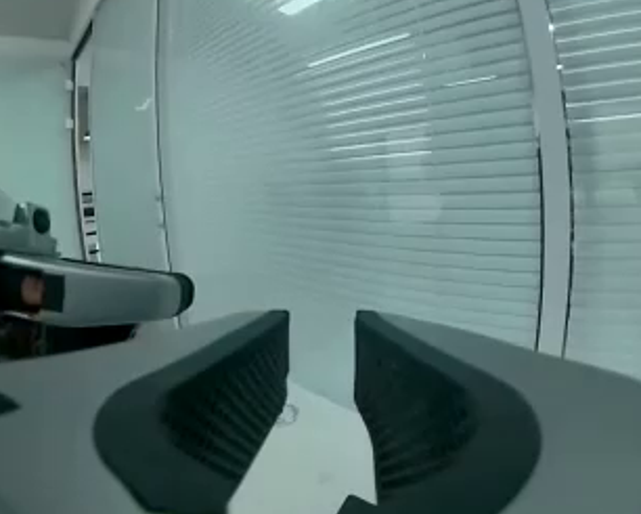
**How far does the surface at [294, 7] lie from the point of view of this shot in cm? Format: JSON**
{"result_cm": 51.3}

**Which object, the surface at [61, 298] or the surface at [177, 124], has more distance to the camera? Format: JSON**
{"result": "surface at [177, 124]"}

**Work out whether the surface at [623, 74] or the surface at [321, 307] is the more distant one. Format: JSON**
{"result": "surface at [321, 307]"}

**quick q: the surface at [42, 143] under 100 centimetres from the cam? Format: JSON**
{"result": false}

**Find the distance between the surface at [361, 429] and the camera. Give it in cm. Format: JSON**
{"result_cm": 60.5}

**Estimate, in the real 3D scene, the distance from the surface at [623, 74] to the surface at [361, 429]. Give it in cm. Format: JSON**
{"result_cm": 70.5}

